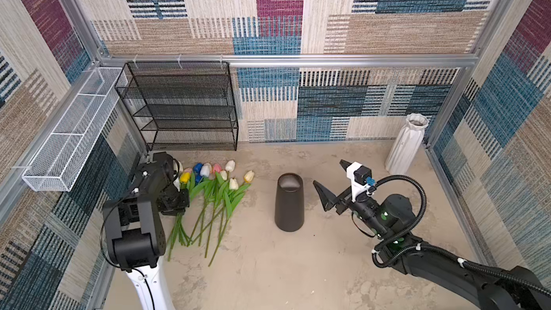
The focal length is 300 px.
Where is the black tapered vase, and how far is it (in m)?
(289, 216), 0.974 m
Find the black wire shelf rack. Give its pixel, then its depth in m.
(174, 105), 1.126 m
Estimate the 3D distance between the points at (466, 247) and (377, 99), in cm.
59.3
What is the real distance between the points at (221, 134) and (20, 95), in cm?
66.3
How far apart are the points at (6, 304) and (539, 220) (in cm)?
125.5
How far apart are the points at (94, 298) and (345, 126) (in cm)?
106.8
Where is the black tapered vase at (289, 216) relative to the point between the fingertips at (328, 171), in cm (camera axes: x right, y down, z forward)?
-9.1, 14.7, 20.1
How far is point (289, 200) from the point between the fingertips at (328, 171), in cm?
18.2
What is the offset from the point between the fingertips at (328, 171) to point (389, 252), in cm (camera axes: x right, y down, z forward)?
11.5, 17.7, -12.0
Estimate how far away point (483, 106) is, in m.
0.972
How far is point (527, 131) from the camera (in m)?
0.799
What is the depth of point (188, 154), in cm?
120.9
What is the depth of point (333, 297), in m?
0.849
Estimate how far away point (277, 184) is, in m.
0.851
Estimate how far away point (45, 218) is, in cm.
73.3
